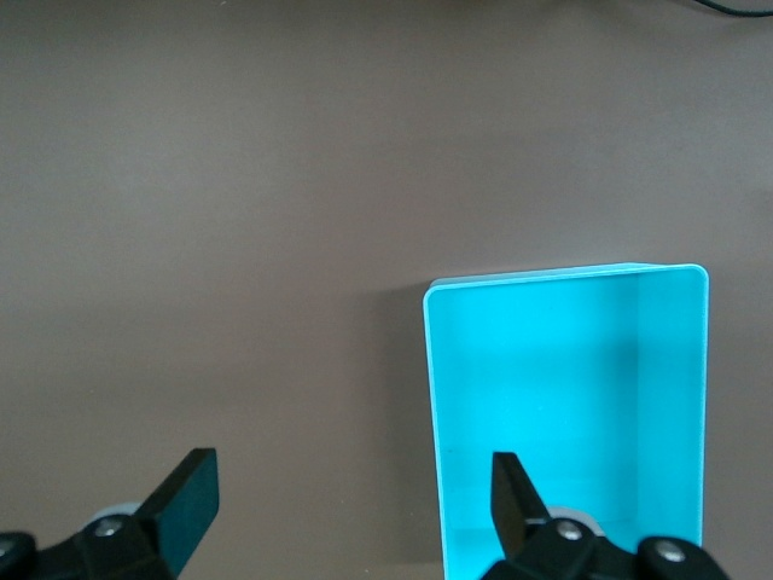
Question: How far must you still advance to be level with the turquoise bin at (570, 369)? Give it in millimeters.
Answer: 335

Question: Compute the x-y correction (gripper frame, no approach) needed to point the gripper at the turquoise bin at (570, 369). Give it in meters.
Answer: 0.211 right; 0.063 down

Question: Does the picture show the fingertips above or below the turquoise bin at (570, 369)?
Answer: below

